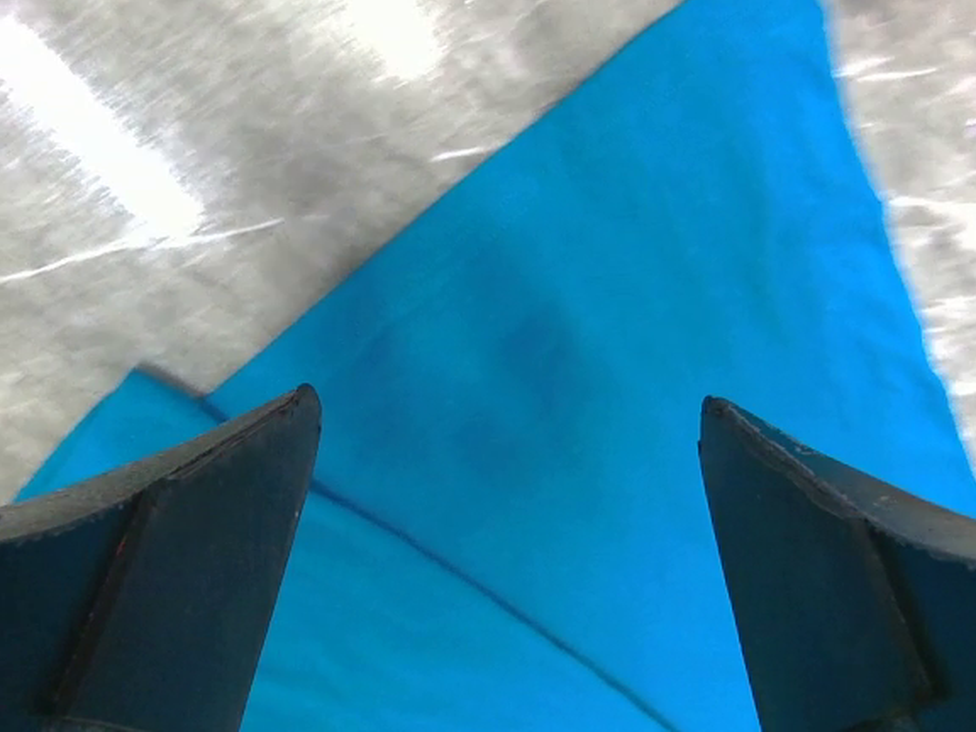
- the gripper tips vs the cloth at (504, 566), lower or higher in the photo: higher
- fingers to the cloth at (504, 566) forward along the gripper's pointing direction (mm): 13
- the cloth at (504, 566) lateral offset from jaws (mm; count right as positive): -6
